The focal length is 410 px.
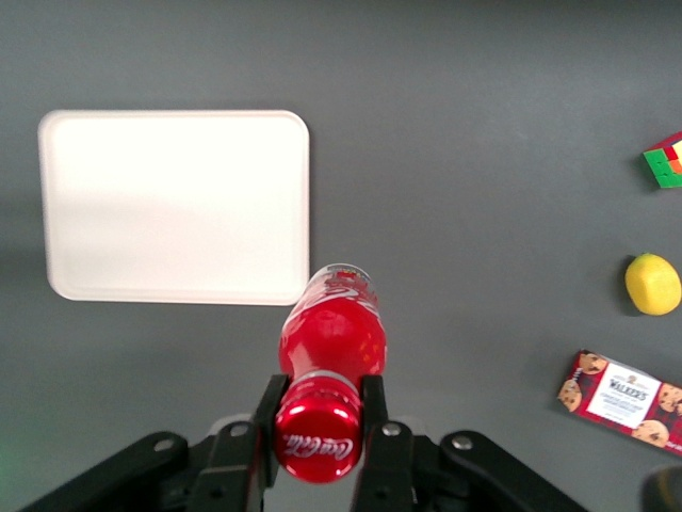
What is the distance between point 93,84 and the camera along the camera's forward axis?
549 mm

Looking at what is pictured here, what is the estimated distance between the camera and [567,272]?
55.9cm

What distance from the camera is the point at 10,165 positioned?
564 millimetres

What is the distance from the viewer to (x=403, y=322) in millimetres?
573

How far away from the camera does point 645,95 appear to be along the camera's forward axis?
1.744ft

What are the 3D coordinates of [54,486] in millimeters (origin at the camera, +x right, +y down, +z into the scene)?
(-439, 347, 614)

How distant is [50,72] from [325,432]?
65.0cm

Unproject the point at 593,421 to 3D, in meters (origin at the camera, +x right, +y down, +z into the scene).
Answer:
(0.352, 0.235, 0.579)

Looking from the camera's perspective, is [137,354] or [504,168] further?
[137,354]

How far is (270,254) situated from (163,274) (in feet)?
0.506

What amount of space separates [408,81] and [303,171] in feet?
0.597

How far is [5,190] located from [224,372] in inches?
15.62

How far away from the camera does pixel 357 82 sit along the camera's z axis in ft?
1.772

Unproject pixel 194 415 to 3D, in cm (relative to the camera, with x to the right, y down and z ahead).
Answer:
(-22.1, 23.2, 59.6)

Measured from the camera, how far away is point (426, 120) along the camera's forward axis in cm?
54.3

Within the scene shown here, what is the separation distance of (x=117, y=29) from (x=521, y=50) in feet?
1.750

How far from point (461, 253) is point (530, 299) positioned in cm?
11.5

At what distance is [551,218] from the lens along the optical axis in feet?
1.810

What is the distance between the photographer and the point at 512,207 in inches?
21.72

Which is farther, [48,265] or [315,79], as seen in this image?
[48,265]

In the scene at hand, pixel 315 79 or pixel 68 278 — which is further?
pixel 68 278
